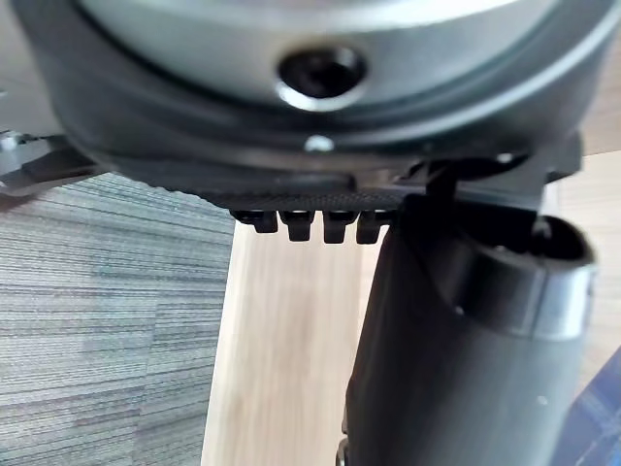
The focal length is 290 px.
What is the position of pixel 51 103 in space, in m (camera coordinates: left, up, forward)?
(0.046, 0.025, 0.049)

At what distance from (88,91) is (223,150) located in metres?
0.022

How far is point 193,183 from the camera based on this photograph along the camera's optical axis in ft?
0.198

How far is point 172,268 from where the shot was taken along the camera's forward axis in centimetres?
50.8

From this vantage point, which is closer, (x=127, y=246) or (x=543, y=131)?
(x=543, y=131)

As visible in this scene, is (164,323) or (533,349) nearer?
(533,349)

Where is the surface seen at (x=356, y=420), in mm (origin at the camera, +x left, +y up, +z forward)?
(-6, -33, 58)

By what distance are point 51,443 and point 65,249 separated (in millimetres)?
273

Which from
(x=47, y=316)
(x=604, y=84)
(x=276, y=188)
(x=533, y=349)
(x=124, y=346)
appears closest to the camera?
(x=533, y=349)

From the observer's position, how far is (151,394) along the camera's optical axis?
494 mm

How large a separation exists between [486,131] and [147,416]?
2.038 ft

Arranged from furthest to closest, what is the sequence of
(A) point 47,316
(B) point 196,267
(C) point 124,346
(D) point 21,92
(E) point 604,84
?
(B) point 196,267 → (C) point 124,346 → (A) point 47,316 → (E) point 604,84 → (D) point 21,92

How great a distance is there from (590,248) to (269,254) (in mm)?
534

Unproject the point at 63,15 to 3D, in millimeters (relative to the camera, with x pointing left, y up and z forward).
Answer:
(35, 32, 38)

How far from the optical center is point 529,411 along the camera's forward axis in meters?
0.045

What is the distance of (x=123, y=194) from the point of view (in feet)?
1.490

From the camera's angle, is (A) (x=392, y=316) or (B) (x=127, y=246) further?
(B) (x=127, y=246)

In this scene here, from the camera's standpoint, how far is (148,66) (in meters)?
0.043

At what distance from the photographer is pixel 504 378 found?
4.4cm

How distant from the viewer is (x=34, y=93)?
113mm

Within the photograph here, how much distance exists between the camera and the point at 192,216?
0.528 m

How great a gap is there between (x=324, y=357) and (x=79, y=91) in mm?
668

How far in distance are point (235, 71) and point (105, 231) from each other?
509 millimetres
